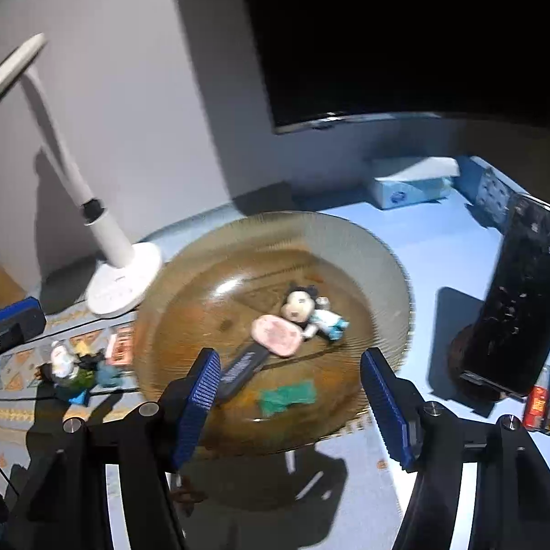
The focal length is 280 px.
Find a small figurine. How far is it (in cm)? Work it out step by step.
Location: (308, 310)
Edge pixels: (289, 291), (337, 339)
Size in pixels = sqrt((337 - 289)^2 + (339 - 291)^2) = 68 px
Real size ≈ 6.9 cm
Distance = focal length * real size / size in pixels = 280 * 6.9 / 68 = 28.4 cm
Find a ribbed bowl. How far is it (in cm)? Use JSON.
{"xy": [230, 277], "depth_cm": 35.2}
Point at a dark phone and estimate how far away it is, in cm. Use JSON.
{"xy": [513, 333], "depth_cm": 16.7}
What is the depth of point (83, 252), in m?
0.47
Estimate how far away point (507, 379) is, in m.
0.17
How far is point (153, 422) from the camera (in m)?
0.07
